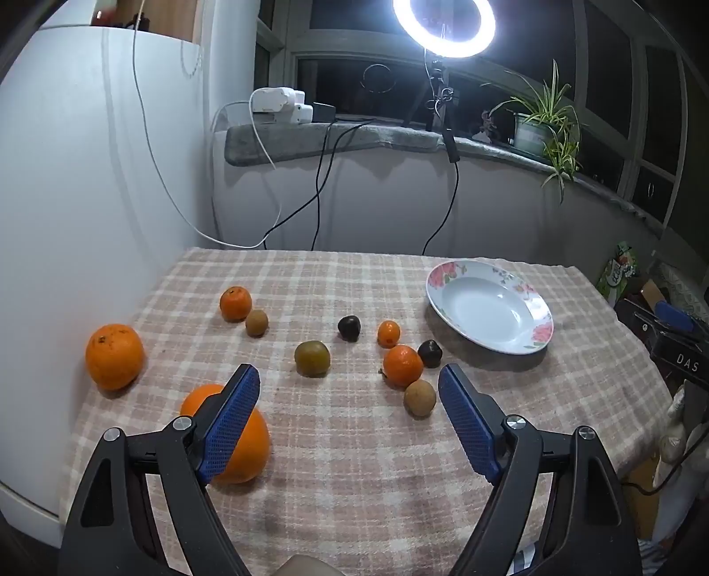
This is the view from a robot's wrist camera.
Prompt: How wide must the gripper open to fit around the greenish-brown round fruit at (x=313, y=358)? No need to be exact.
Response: approximately 3 cm

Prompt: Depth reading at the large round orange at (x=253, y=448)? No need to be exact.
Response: approximately 15 cm

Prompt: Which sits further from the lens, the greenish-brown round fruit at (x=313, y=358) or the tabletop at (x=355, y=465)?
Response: the greenish-brown round fruit

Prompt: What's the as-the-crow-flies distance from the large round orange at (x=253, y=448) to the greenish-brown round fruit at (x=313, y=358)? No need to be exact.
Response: approximately 11 cm

